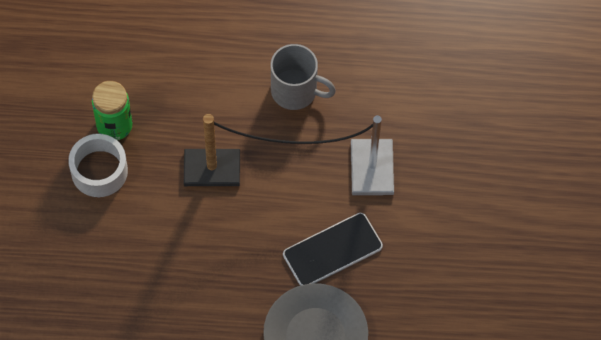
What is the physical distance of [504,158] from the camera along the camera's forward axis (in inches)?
129.84

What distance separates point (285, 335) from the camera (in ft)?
10.360

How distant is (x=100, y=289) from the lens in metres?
3.192

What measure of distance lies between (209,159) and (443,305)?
45.5 centimetres

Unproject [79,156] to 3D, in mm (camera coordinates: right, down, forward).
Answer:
(-372, -23, 3267)

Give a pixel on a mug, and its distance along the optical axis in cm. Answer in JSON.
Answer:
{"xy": [296, 77], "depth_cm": 335.3}

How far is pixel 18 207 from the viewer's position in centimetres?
325.1

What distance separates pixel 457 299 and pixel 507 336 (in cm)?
10.1

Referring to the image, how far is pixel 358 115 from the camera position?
10.919 ft

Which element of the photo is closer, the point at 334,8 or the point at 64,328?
the point at 64,328

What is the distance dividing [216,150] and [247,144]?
5.8 cm

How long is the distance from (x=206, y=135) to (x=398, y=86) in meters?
0.391

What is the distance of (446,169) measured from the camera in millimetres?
3288

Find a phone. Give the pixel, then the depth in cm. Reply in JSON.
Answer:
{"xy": [332, 249], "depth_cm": 321.6}

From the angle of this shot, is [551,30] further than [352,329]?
Yes

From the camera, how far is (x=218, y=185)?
3264 millimetres

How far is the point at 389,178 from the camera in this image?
10.708 ft

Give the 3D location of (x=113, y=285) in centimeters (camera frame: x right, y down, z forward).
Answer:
(-30.6, 19.0, 319.5)

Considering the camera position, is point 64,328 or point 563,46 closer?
point 64,328
